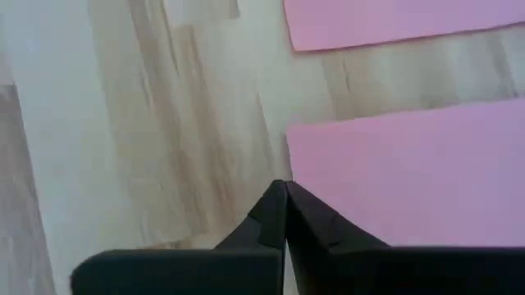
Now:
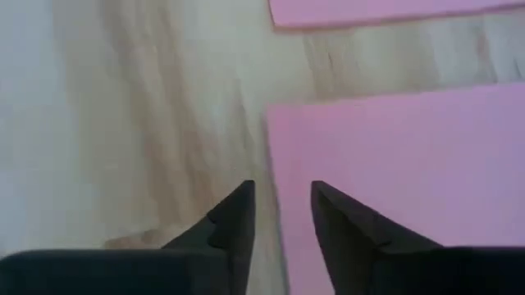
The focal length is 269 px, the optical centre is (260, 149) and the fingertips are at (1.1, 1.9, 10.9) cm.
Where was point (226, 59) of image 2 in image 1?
[249, 82]
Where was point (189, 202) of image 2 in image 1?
[215, 213]
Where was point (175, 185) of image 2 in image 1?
[202, 198]
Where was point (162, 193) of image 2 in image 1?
[191, 205]
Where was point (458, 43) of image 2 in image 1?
[476, 59]
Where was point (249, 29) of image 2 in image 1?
[270, 54]
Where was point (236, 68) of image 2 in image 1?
[257, 91]
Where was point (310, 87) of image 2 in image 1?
[328, 107]
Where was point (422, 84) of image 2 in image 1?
[436, 101]
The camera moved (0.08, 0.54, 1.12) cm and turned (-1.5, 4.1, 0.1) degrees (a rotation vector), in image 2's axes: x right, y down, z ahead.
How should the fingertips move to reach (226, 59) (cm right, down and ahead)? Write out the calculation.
In image 1: (249, 82)
Lens distortion: small
Without the rotation = (249, 82) rotated by (1.5, -4.1, -0.1) degrees = (229, 74)
Parallax in y = 74 - 59 = 15 px
Pixels from centre = 74 - 149 = -75 px
Depth = (focal length × move down - pixels from centre × move ahead) / parallax = (269 × 0.54 - (-75) × 1.12) / 15 = (145.26 - (-84)) / 15 = 229.26 / 15 = 15.3 cm
Right of the camera = (x - centre x) × depth / focal length = (226 - 260) × 15.3 / 269 = -1.9 cm
Down from the camera = (y - centre y) × depth / focal length = (59 - 149) × 15.3 / 269 = -5.1 cm
From the fingertips = (right, down, depth) - fingertips = (-1.9, -5.1, 15.3) - (1.1, 1.9, 10.9) = (-3.0, -7.0, 4.4) cm
Is that point where the fingertips would close? no
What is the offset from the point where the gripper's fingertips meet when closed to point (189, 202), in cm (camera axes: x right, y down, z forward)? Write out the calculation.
In image 1: (215, 213)
Lens distortion: small
Without the rotation = (215, 213) rotated by (1.5, -4.1, -0.1) degrees = (195, 207)
Parallax in x = 195 - 189 = 6 px, too small to triangulate
Depth by eye ≈ 14.8 cm
Right of the camera = (x - centre x) × depth / focal length = (189 - 260) × 14.8 / 269 = -3.9 cm
Down from the camera = (y - centre y) × depth / focal length = (202 - 149) × 14.8 / 269 = 2.9 cm
From the fingertips = (right, down, depth) - fingertips = (-3.9, 2.9, 14.8) - (1.1, 1.9, 10.9) = (-5.0, 1.0, 3.9) cm
Is that point where the fingertips would close? no
